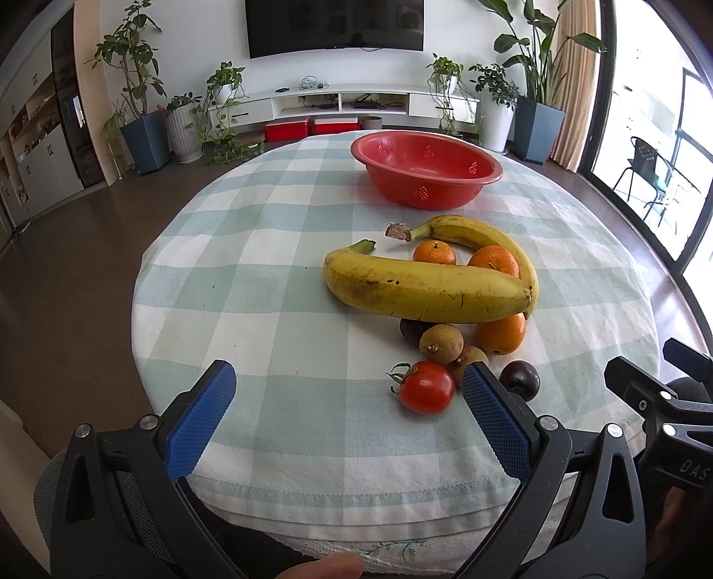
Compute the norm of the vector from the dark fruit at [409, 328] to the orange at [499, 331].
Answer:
2.5 inches
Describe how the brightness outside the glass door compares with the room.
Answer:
The area outside the glass door looks much brighter than the room.
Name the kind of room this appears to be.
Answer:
a living room
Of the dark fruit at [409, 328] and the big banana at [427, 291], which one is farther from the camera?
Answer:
the dark fruit
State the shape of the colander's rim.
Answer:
round
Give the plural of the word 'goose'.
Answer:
geese
